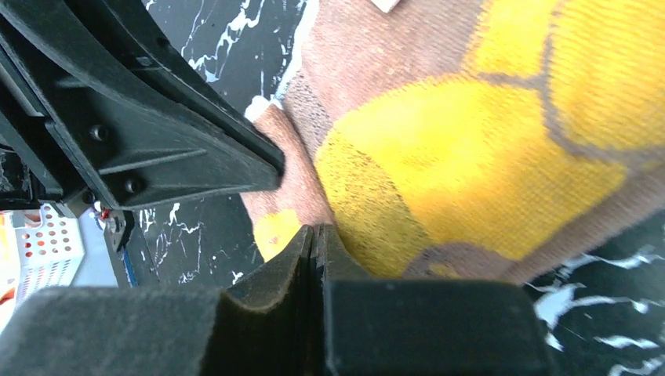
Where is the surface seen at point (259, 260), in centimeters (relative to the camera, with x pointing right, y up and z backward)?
(-4.6, -4.3, -21.3)

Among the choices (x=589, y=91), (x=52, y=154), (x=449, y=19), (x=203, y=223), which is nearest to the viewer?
(x=589, y=91)

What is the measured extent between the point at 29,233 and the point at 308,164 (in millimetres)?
590

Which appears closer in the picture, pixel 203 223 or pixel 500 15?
pixel 500 15

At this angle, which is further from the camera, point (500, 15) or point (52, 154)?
point (52, 154)

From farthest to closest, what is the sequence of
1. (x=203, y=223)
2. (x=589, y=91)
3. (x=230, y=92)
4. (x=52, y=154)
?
(x=203, y=223) → (x=230, y=92) → (x=52, y=154) → (x=589, y=91)

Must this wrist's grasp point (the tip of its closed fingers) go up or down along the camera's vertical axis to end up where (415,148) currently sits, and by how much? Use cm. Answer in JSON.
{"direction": "up", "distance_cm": 3.2}

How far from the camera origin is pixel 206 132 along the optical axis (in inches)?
5.73

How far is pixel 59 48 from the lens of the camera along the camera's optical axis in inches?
4.73

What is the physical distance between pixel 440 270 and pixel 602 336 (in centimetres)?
4.9

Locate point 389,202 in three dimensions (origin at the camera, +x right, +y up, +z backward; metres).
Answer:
(0.020, -0.004, -0.124)

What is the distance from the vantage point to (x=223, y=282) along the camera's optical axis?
246 mm

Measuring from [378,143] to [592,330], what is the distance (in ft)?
0.290

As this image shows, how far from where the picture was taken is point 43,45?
11.7cm

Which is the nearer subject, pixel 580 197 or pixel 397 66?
pixel 580 197

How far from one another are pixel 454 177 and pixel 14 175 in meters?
0.428

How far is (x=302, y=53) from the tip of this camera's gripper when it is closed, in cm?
7.8

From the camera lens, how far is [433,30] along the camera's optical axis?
0.354 ft

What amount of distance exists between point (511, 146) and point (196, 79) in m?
0.138

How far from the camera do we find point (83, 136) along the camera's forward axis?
0.142 meters

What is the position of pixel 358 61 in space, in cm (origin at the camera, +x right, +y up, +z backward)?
(1.0, 4.9, -12.8)

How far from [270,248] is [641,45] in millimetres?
151

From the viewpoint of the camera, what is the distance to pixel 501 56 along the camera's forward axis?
0.096 m

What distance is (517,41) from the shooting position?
0.093 meters

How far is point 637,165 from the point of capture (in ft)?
0.255

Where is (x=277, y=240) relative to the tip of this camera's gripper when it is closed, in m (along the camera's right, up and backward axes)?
(-0.019, -0.007, -0.016)

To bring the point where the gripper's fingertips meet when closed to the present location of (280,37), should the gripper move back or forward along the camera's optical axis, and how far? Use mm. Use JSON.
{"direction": "forward", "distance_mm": 36}
